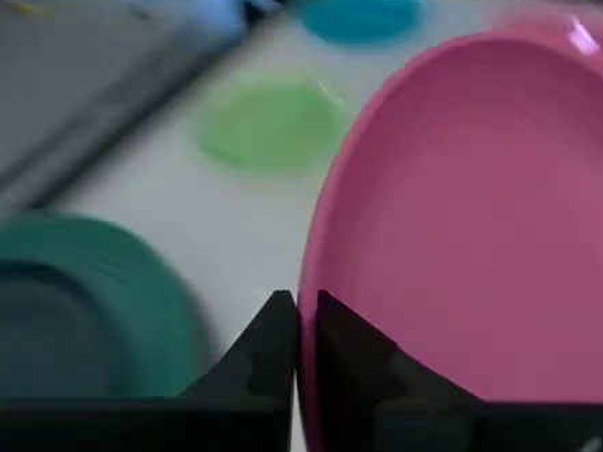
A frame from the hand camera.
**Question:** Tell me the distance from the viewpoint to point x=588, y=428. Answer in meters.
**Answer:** roughly 0.037 m

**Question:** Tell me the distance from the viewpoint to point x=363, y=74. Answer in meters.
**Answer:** roughly 0.479 m

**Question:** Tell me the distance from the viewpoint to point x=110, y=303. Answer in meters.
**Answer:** roughly 0.300 m

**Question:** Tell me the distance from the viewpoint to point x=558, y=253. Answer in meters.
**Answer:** roughly 0.162 m

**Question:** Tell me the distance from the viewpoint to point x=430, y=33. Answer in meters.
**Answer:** roughly 0.521 m

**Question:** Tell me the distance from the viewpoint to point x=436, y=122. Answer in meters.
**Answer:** roughly 0.143 m

